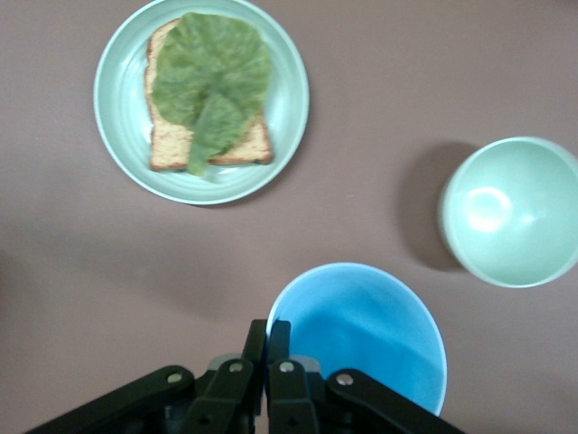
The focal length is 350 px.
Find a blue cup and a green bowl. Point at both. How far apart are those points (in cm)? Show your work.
Blue cup: at (356, 318), depth ≈ 18.7 cm
Green bowl: at (508, 203), depth ≈ 35.6 cm
Gap across the image ≈ 20.0 cm
Depth gap = 35.6 − 18.7 = 16.9 cm
Straight-line distance = √(gap across the image² + depth gap²) = √(20.0² + 16.9²) = 26.2 cm
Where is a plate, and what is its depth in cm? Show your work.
Pixel: (123, 119)
Edge pixels: (94, 102), (308, 102)
Size in pixels = 308 − 94 = 214 px
Physical size ≈ 19.9 cm
Depth = focal length × physical size / size in pixels = 350 × 19.9 / 214 = 32.5 cm
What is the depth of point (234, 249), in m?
0.36
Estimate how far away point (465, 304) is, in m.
0.37
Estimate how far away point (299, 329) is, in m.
0.19
